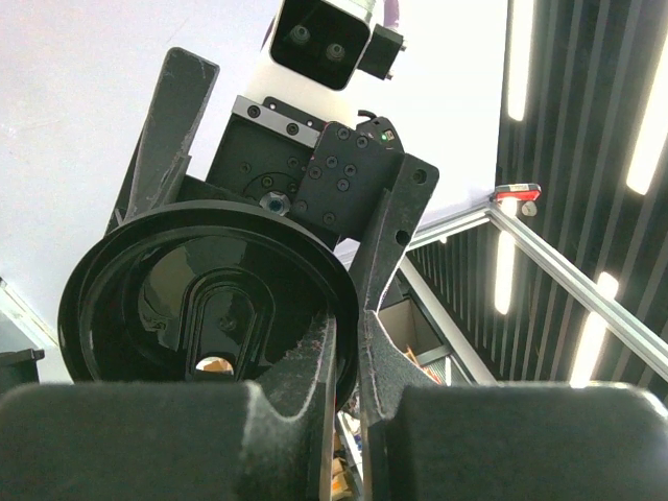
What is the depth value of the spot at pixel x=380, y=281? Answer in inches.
Approx. 7.7in.
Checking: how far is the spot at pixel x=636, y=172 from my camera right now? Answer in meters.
Approx. 2.027m.
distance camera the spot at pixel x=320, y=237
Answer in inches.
Approx. 9.4in.
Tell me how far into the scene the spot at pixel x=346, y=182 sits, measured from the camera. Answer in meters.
Approx. 0.226m.
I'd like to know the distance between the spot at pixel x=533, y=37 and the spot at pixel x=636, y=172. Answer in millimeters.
Approx. 925mm.
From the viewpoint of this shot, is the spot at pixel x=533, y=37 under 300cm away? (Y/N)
Y.
